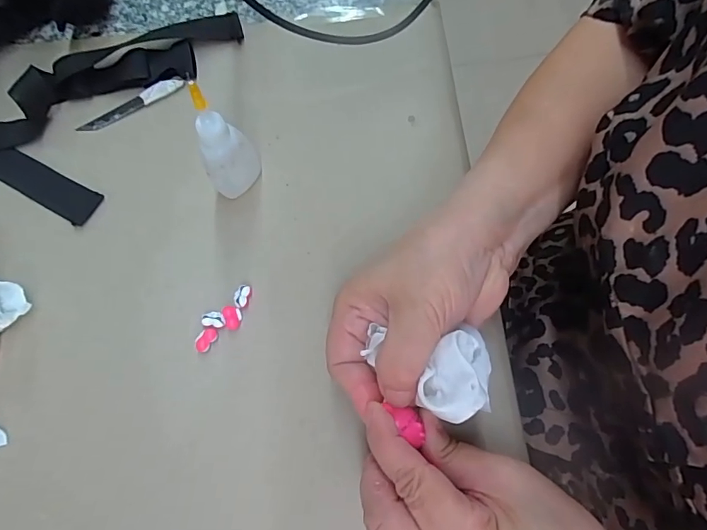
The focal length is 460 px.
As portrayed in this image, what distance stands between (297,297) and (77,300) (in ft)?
0.46

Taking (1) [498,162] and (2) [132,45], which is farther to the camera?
(2) [132,45]

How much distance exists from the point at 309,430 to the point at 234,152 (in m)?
0.17

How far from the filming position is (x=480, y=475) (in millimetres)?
204

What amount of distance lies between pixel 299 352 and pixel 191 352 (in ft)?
0.21

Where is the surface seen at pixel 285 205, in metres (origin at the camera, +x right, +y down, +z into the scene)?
(-0.046, -0.039, 0.307)

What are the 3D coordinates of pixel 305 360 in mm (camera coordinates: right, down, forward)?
(-28, 57, 272)

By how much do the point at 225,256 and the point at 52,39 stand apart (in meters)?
0.25

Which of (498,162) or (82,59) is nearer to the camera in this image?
(498,162)

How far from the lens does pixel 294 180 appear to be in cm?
31.3

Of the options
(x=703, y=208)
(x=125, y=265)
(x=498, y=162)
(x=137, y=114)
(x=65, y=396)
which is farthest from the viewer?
(x=137, y=114)

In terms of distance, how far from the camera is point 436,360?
210mm

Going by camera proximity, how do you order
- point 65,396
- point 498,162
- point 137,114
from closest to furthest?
point 498,162 < point 65,396 < point 137,114

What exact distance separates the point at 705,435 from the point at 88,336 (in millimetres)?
316

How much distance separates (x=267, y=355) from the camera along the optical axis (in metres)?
0.28

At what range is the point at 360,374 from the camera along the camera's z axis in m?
0.23

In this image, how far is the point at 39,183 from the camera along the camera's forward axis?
320 millimetres

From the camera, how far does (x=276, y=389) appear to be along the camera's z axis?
269 millimetres

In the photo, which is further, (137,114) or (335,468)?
(137,114)

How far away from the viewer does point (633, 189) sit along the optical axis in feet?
0.64

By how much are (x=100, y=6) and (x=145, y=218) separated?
0.662 feet

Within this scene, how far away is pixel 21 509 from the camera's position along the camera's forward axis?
0.25 m

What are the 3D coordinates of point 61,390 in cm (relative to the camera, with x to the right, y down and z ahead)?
(-17.2, 7.4, 27.1)
